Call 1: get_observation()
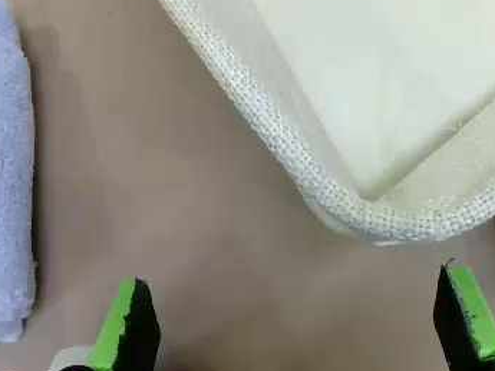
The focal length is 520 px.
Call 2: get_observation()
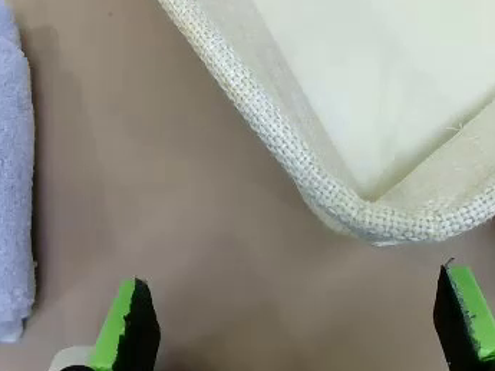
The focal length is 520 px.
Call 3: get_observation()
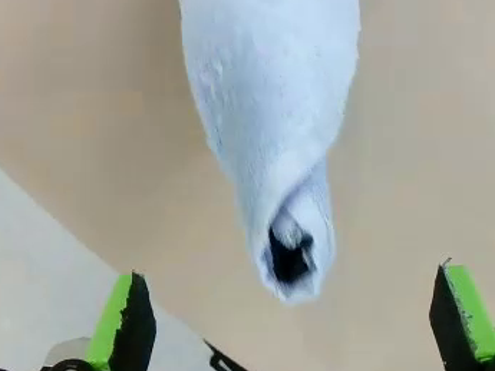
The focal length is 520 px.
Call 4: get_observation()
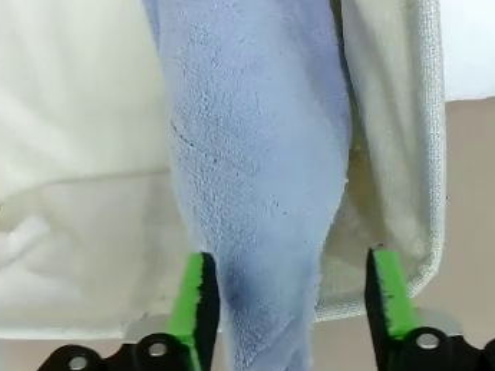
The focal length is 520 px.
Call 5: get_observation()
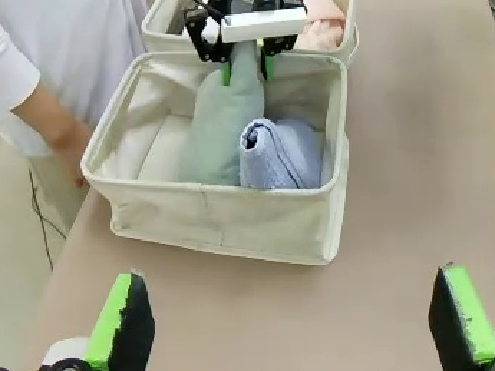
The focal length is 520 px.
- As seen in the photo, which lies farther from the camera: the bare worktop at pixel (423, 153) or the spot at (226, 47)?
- The bare worktop at pixel (423, 153)
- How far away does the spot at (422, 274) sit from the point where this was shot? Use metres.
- Roughly 0.582 meters
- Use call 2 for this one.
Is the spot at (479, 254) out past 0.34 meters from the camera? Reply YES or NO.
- NO
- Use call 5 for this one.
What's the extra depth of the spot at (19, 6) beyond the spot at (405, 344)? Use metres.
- Roughly 0.090 meters
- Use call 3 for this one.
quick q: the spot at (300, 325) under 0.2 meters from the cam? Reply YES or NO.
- NO
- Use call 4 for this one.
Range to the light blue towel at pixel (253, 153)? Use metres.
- Roughly 0.185 meters
